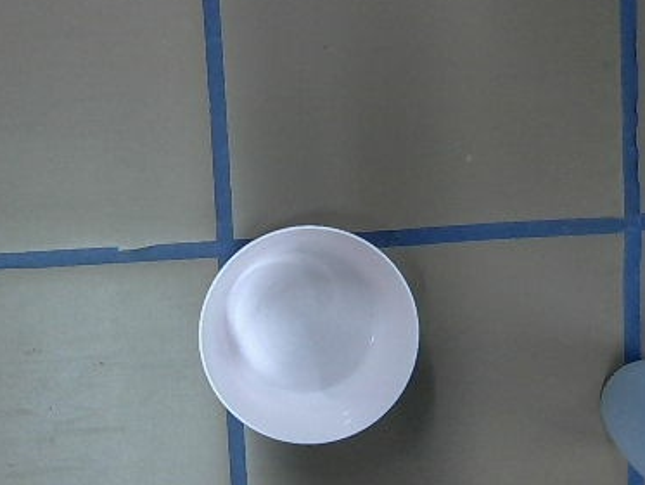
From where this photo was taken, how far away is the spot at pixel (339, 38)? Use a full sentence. In this image, the depth of the spot at pixel (339, 38) is roughly 47.2 centimeters.
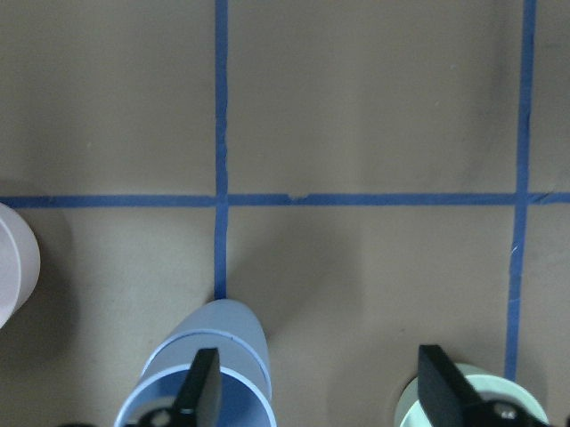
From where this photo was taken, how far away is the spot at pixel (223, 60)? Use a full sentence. In this image, the depth of the spot at pixel (223, 60) is roughly 35.3 centimeters.
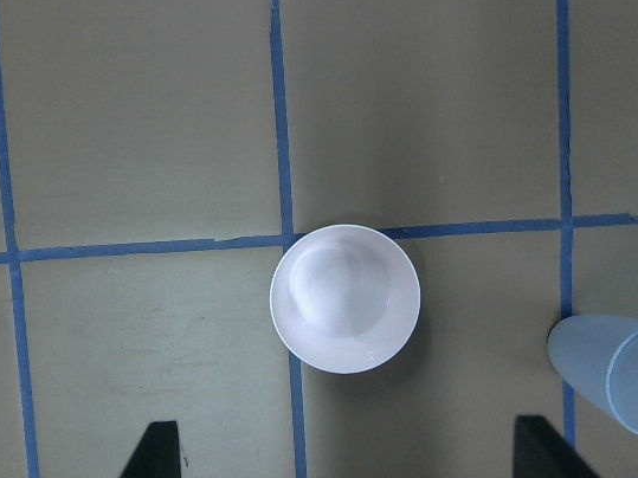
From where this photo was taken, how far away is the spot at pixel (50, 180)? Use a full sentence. In this image, the depth of the spot at pixel (50, 180) is roughly 46.8 centimeters.
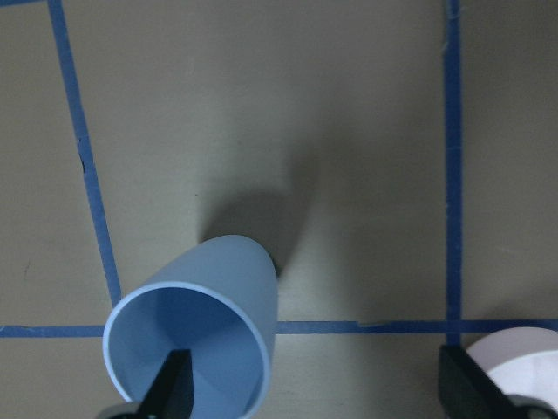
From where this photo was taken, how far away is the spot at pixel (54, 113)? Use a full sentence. In this image, the depth of the spot at pixel (54, 113) is roughly 27.1 centimeters.
